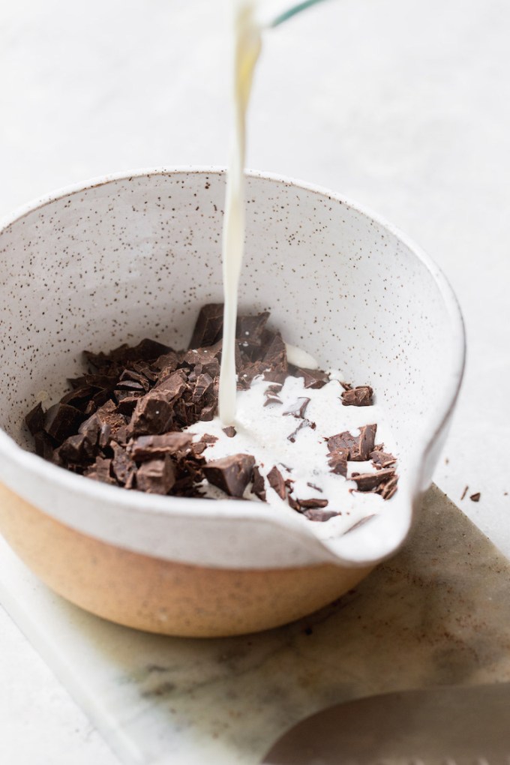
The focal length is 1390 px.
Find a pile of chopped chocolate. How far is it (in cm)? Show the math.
Position in the image: (182, 395)
Edges: (32, 411), (375, 429)
Size in the image = √((375 - 32)² + (429 - 411)²) = 343 px
Actual size ≈ 13.6 cm
Distance from the camera = focal length × actual size / size in the image = 1390 × 13.6 / 343 = 55.1 cm
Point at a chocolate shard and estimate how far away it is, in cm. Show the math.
Position in the image: (158, 445)
Edges: (127, 451), (192, 438)
Size in the image = √((192 - 127)² + (451 - 438)²) = 66 px
Actual size ≈ 2.4 cm
Distance from the camera = focal length × actual size / size in the image = 1390 × 2.4 / 66 = 50.5 cm
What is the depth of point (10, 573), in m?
0.526
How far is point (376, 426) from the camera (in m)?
0.565
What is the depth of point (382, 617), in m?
0.511
